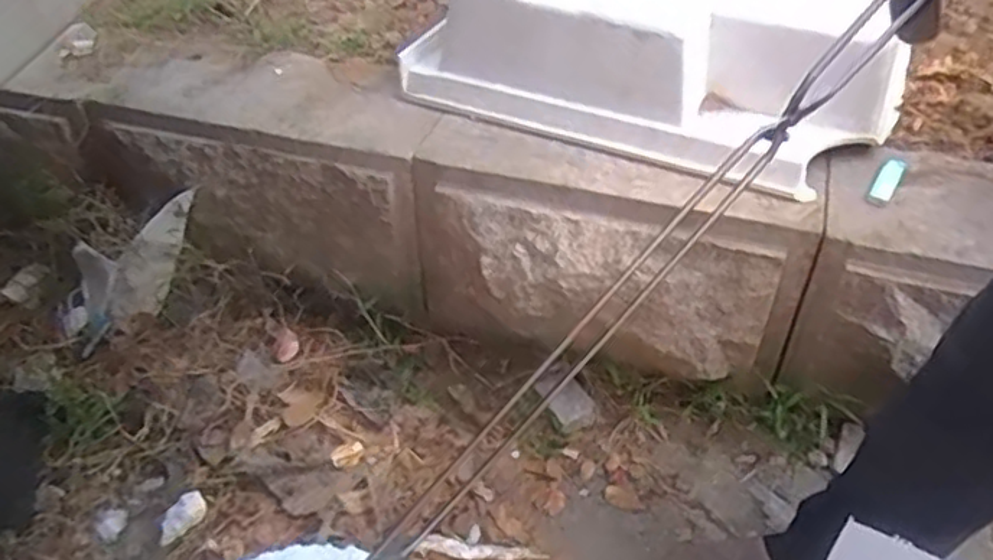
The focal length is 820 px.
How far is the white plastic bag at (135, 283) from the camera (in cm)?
110.5
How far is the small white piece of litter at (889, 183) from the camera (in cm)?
96.0
